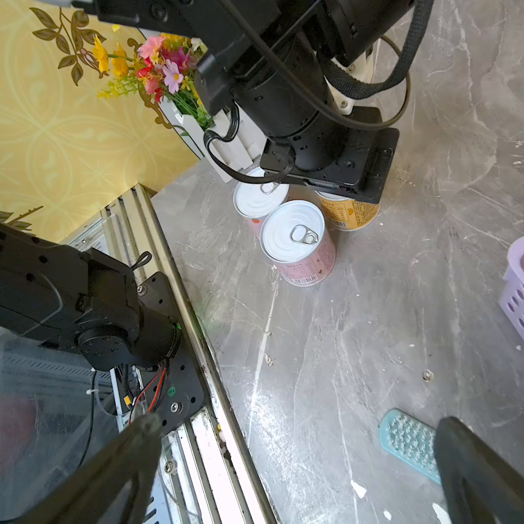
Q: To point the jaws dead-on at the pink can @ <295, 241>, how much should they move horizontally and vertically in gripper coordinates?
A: Move 0.4cm to the right and 3.4cm down.
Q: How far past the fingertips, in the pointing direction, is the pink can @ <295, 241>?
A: Something like 23.2cm.
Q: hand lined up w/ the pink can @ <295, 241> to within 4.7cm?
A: yes
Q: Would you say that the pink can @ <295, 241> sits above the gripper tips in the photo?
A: Yes.
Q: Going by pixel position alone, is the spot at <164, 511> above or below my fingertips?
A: The spot at <164, 511> appears below the fingertips in the photo.
